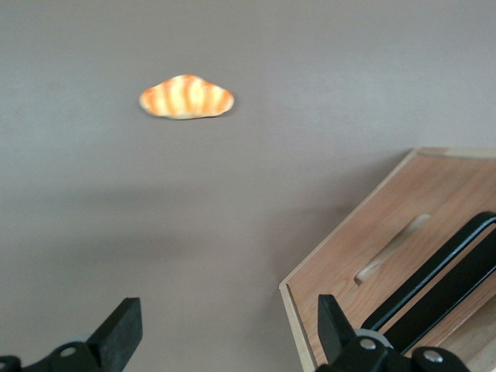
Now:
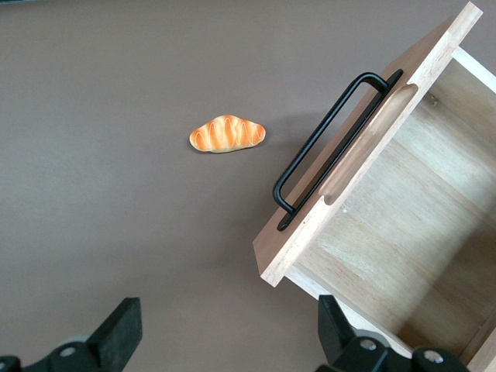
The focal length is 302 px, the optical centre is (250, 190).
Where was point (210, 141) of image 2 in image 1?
[164, 104]
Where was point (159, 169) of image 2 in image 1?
[104, 130]
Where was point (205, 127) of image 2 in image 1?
[160, 87]
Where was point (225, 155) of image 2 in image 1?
[181, 122]
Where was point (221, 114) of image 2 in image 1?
[182, 72]
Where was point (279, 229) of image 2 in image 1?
moved
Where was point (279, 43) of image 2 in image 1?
out of view
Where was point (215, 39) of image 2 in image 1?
out of view
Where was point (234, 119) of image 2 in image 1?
[196, 81]
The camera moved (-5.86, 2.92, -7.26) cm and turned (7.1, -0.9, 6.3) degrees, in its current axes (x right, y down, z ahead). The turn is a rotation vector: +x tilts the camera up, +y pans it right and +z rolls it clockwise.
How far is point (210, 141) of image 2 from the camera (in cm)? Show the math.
In image 1: (164, 104)
Lens distortion: small
Corrected for the turn = (164, 104) rotated by (-7.1, 0.9, -6.3) degrees = (165, 153)
Disparity in x = 165 − 210 = -45 px
Pixels from centre = 165 − 250 = -85 px
Depth = (focal length × move right − pixels from centre × move ahead) ÷ disparity = (302 × (-5.86) − (-85) × (-7.26)) ÷ (-45) = (-1769.72 − 617.1) ÷ (-45) = -2386.82 ÷ (-45) = 53.0 cm
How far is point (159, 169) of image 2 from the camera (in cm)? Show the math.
In image 1: (104, 130)
Lens distortion: small
Corrected for the turn = (104, 130) rotated by (-7.1, 0.9, -6.3) degrees = (108, 184)
Disparity in x = 108 − 159 = -51 px
Pixels from centre = 108 − 250 = -142 px
Depth = (focal length × move right − pixels from centre × move ahead) ÷ disparity = (302 × (-5.86) − (-142) × (-7.26)) ÷ (-51) = (-1769.72 − 1030.92) ÷ (-51) = -2800.64 ÷ (-51) = 54.9 cm
